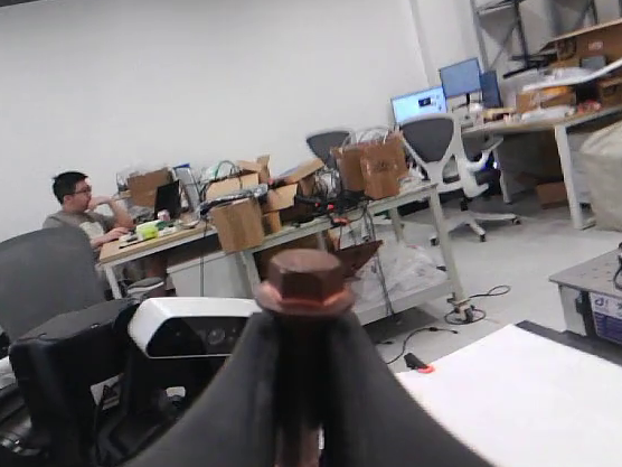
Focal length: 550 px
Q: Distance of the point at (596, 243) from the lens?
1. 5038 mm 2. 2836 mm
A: 2. 2836 mm
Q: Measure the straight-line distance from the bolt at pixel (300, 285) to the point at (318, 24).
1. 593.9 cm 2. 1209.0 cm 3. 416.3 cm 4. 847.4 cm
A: 3. 416.3 cm
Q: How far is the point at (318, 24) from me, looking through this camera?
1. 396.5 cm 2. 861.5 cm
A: 1. 396.5 cm
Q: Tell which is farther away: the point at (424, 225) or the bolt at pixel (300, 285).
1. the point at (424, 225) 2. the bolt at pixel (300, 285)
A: 1. the point at (424, 225)
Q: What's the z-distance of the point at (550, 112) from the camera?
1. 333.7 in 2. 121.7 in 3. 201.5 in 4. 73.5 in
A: 2. 121.7 in
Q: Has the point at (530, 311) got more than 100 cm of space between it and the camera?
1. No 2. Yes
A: 2. Yes
